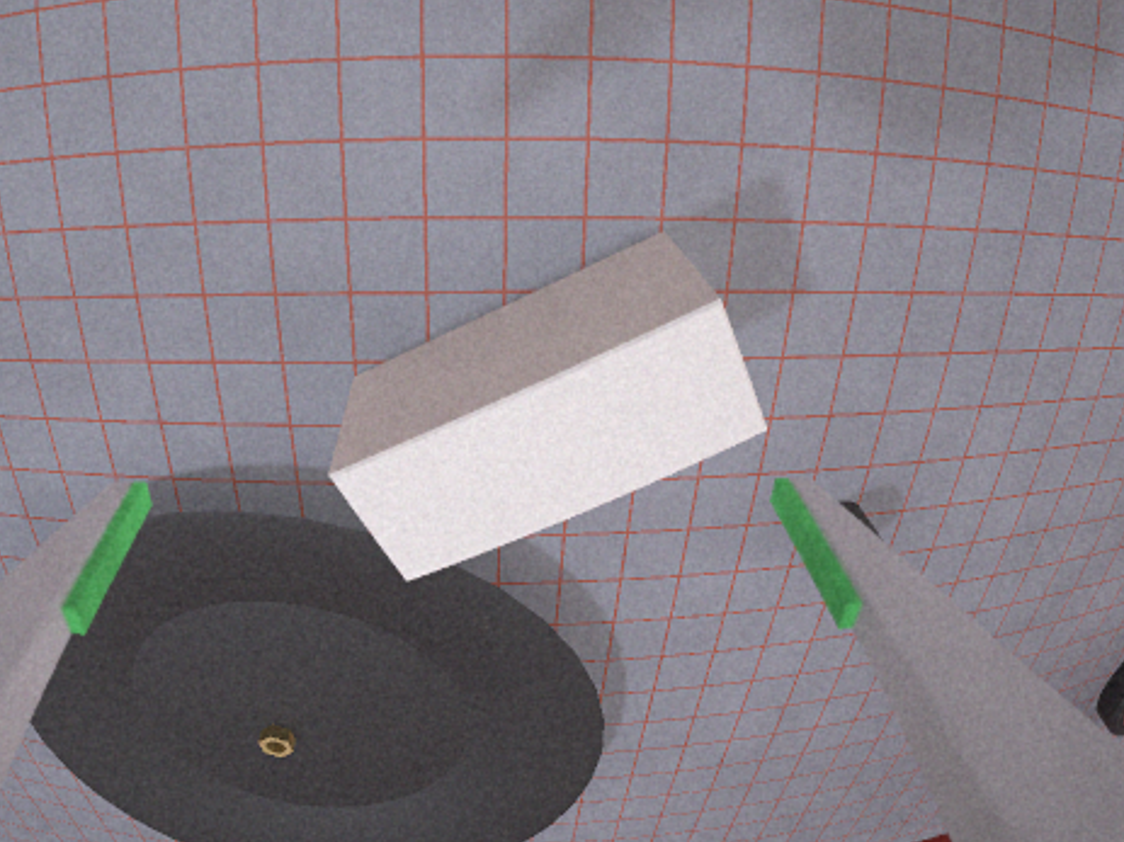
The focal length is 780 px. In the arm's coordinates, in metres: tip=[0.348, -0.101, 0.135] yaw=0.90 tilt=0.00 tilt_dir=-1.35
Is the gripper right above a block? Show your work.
Block: at (545, 408)
Spot straight below the gripper: (460, 255)
Offset right in the image ≈ 0.019 m
Offset up in the image ≈ -0.019 m
Image right, in the arm's axes = (cos(yaw), sin(yaw)) = (cos(0.90), sin(0.90)) = (0.622, 0.783)
Image up, in the arm's axes = (-sin(yaw), cos(yaw)) = (-0.783, 0.622)
Move = offset right · image right + offset up · image up = 0.019 · (0.622, 0.783) + (-0.019) · (-0.783, 0.622) = (0.027, 0.003) m
Goal = tip + move = (0.348, -0.101) + (0.027, 0.003) = (0.375, -0.098) m
Distance to move = √(0.027² + 0.003²) = 0.027 m
Lined up (within 0.02 m)? 0.027 ≥ 0.02, so no
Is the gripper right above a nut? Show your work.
Nut: at (277, 741)
Spot straight below the gripper: (460, 255)
Offset right in the image ≈ -0.073 m
Offset up in the image ≈ -0.199 m
Image right, in the arm's axes = (cos(yaw), sin(yaw)) = (cos(0.90), sin(0.90)) = (0.622, 0.783)
Image up, in the arm's axes = (-sin(yaw), cos(yaw)) = (-0.783, 0.622)
Move = offset right · image right + offset up · image up = -0.073 · (0.622, 0.783) + (-0.199) · (-0.783, 0.622) = (0.110, -0.181) m
Goal = tip + move = (0.348, -0.101) + (0.110, -0.181) = (0.458, -0.282) m
Distance to move = √(0.110² + (-0.181)²) = 0.212 m
Lined up (within 0.02 m)? 0.212 ≥ 0.02, so no
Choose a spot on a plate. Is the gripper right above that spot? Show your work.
Plate: at (358, 680)
Spot straight below the gripper: (460, 255)
Offset right in the image ≈ -0.038 m
Offset up in the image ≈ -0.164 m
Image right, in the arm's axes = (cos(yaw), sin(yaw)) = (cos(0.90), sin(0.90)) = (0.622, 0.783)
Image up, in the arm's axes = (-sin(yaw), cos(yaw)) = (-0.783, 0.622)
Move = offset right · image right + offset up · image up = -0.038 · (0.622, 0.783) + (-0.164) · (-0.783, 0.622) = (0.105, -0.132) m
Goal = tip + move = (0.348, -0.101) + (0.105, -0.132) = (0.453, -0.233) m
Distance to move = √(0.105² + (-0.132)²) = 0.169 m
Lined up (within 0.02 m)? 0.169 ≥ 0.02, so no
